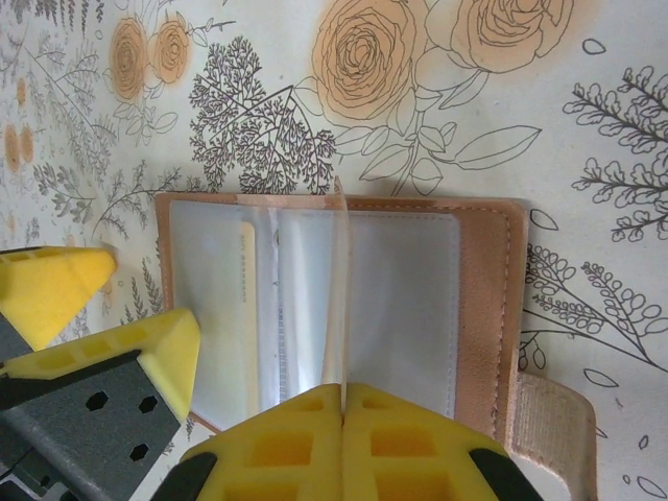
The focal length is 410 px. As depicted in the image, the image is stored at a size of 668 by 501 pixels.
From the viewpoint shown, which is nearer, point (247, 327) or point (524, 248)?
point (524, 248)

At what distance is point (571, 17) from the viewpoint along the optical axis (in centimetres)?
8.6

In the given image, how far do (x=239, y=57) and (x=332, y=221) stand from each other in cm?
7.8

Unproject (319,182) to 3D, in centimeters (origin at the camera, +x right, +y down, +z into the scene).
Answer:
(-0.6, -2.2, 13.4)

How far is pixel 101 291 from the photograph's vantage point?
0.831 feet

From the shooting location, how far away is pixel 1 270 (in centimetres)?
19.7

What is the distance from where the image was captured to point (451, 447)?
0.06 m

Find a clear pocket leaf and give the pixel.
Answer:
[338,282]

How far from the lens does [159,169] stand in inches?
7.68

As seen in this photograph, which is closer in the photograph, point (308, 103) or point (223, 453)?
point (223, 453)

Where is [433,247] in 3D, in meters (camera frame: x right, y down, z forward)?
(0.024, -0.001, 0.103)

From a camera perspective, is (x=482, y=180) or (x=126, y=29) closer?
(x=482, y=180)

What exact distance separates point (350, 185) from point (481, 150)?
0.04m

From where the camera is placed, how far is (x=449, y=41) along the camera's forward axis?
4.03 inches

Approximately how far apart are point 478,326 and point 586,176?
41 mm

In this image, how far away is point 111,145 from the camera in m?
0.23

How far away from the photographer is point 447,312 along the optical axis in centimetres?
10.4

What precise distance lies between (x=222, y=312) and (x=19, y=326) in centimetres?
12.7
